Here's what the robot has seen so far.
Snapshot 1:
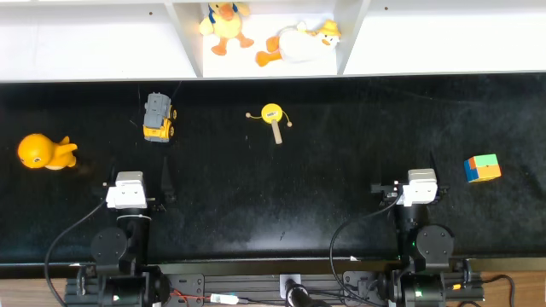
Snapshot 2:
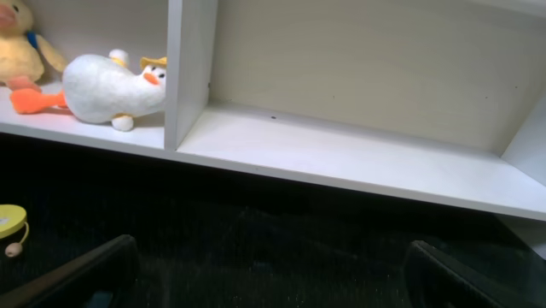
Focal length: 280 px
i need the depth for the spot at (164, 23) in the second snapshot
I'd say 40.5cm.
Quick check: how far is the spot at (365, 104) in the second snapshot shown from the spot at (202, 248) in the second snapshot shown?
It comes to 35.0cm.
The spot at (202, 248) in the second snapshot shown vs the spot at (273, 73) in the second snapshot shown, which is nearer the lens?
I'd say the spot at (202, 248) in the second snapshot shown.
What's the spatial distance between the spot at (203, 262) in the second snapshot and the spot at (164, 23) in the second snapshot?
Best guess: 33.5cm.
